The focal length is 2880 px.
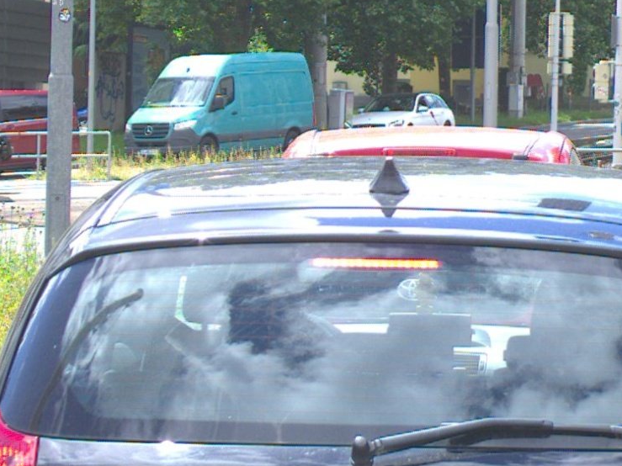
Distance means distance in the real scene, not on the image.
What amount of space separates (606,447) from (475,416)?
51 cm

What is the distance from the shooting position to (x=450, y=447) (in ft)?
14.9

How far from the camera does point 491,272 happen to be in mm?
4619

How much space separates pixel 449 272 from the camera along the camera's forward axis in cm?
460

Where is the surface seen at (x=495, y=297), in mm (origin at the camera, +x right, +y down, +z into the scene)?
(296, 103, 4634)

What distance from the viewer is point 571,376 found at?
5100 mm

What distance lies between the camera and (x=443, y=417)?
192 inches

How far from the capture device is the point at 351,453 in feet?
14.2

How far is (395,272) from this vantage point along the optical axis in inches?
184

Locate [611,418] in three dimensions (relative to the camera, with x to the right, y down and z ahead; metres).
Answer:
(0.52, 0.32, 5.01)

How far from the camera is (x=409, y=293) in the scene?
4.61 meters

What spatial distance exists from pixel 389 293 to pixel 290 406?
0.37 meters

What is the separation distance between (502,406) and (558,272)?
0.52 m

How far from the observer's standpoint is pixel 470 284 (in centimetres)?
463

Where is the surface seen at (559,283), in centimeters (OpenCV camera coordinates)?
(40, 8, 461)
